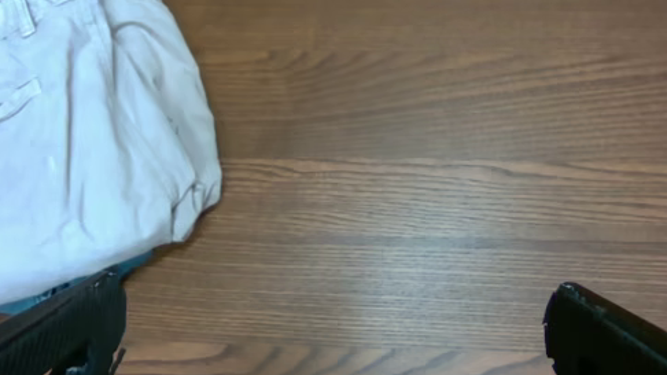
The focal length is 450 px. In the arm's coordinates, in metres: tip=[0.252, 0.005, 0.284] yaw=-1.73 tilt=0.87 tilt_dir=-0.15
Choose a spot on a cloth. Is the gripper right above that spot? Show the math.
Cloth: pixel (61, 173)
Where the gripper would land: (338, 326)
Gap right in the picture ≈ -0.201 m
Gap up in the picture ≈ 0.096 m
Picture right, in the arm's axes = (cos(yaw), sin(yaw)) = (cos(-1.73), sin(-1.73)) = (-0.159, -0.987)
Picture up, in the arm's axes = (-sin(yaw), cos(yaw)) = (0.987, -0.159)
Move = gap right × picture right + gap up × picture up = -0.201 × (-0.159, -0.987) + 0.096 × (0.987, -0.159) = (0.127, 0.183) m
New position = tip + move = (0.252, 0.005) + (0.127, 0.183) = (0.379, 0.188) m
Length of the move = √(0.127² + 0.183²) = 0.223 m
Lined up (within 0.02 m)? 0.223 ≥ 0.02, so no
